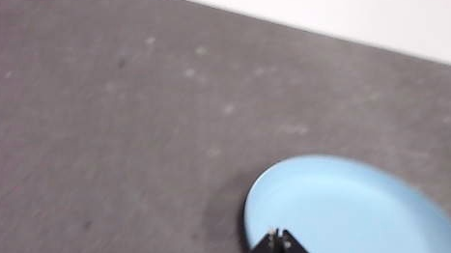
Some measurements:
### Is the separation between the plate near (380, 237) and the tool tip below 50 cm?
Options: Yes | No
Yes

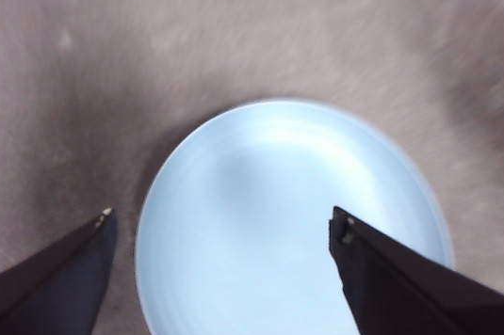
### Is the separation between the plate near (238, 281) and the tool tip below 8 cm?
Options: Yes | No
No

